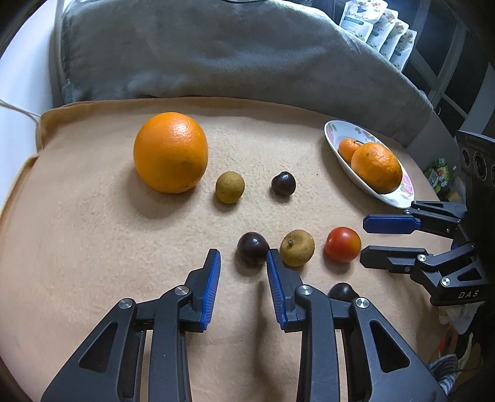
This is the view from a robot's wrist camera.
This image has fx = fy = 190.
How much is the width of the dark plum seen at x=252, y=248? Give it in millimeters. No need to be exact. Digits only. 20
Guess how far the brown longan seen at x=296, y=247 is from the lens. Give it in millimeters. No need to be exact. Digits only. 127
